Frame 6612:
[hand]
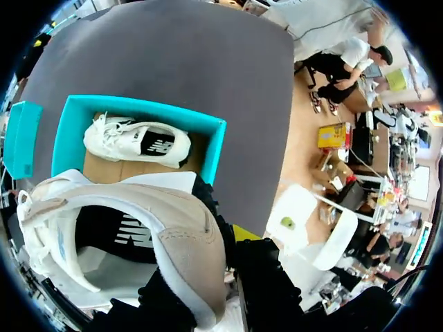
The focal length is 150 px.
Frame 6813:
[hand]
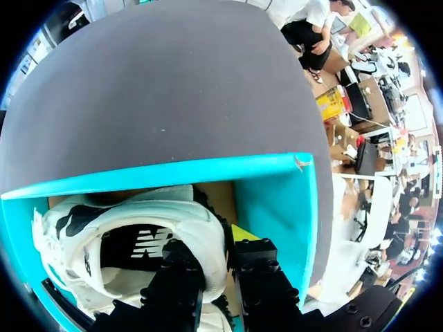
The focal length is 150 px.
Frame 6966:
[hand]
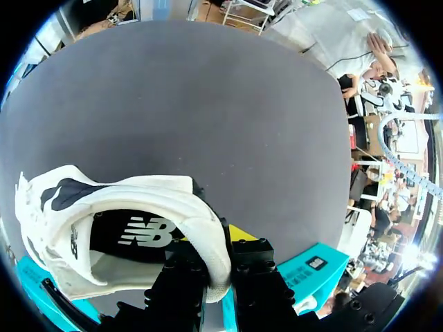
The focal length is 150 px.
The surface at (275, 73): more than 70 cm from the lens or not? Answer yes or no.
no
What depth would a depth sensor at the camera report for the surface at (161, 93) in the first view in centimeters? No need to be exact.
Maybe 34 cm.
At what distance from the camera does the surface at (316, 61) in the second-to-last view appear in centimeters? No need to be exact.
It's about 87 cm away.
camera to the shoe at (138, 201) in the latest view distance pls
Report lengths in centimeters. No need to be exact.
7 cm.
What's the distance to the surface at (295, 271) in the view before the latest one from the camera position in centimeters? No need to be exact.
Roughly 8 cm from the viewpoint.
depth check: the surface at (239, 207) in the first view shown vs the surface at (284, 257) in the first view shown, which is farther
The surface at (284, 257) in the first view shown is the more distant one.
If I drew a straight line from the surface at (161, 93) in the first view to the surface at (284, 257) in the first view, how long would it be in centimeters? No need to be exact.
Close to 192 cm.
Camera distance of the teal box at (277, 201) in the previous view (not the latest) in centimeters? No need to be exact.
It's roughly 10 cm from the lens.
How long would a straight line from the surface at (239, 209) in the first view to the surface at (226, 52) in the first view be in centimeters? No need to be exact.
My estimate is 49 cm.
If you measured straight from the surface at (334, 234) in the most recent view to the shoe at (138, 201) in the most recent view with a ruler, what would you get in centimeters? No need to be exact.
Around 68 cm.
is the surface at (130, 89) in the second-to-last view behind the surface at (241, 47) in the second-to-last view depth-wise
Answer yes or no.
no
